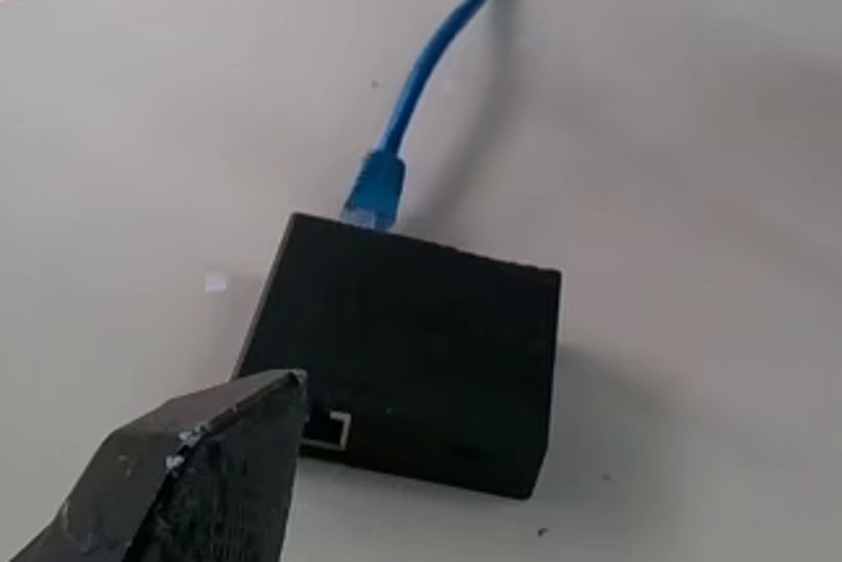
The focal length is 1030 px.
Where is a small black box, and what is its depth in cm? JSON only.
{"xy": [419, 344], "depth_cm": 18.4}
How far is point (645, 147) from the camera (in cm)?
26.4
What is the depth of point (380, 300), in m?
0.188
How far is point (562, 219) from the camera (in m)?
0.238
